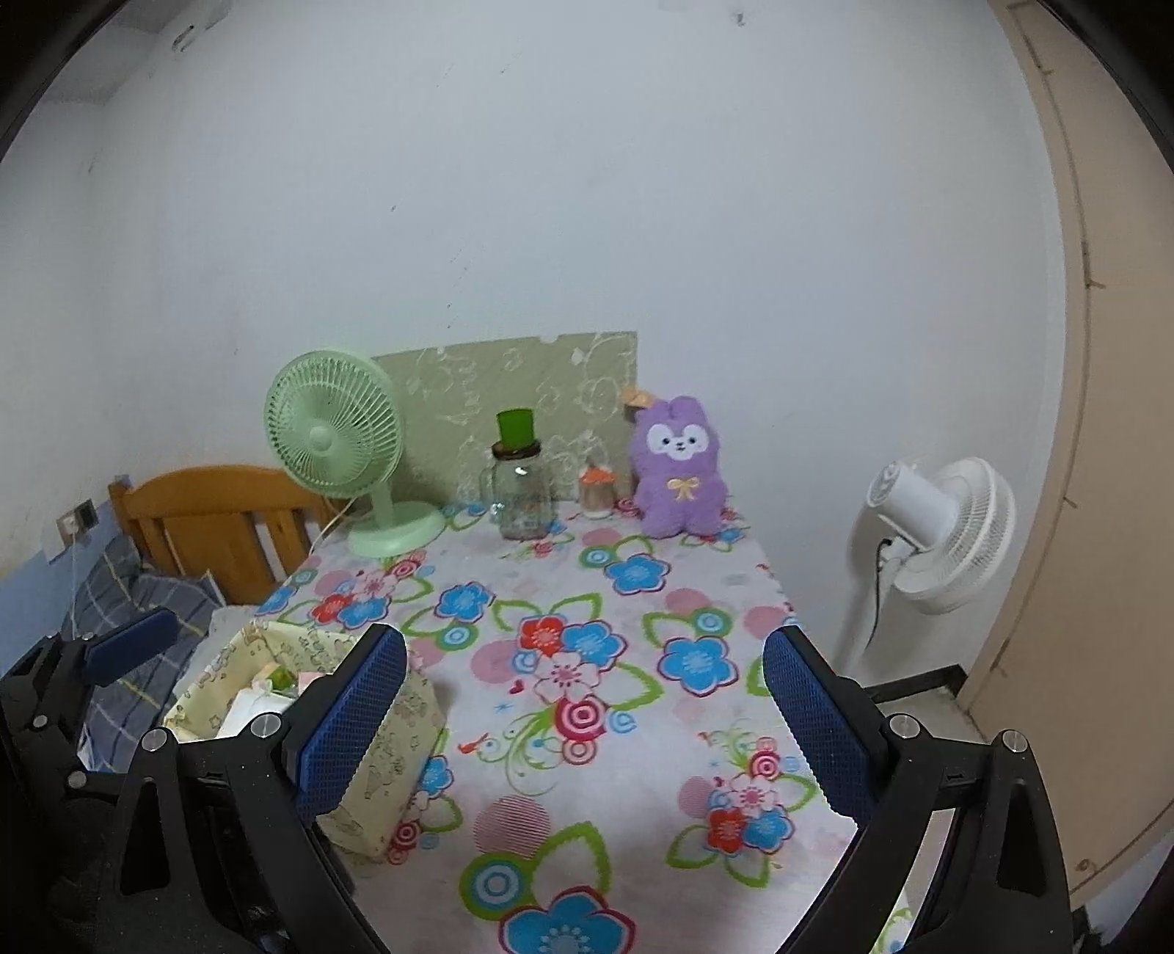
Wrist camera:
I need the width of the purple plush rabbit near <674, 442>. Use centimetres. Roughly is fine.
12 cm
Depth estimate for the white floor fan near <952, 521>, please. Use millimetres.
561 mm
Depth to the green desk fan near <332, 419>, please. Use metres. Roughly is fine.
0.51 m
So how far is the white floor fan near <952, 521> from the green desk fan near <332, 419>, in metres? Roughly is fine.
0.94 m
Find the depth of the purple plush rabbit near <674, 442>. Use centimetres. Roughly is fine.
65 cm
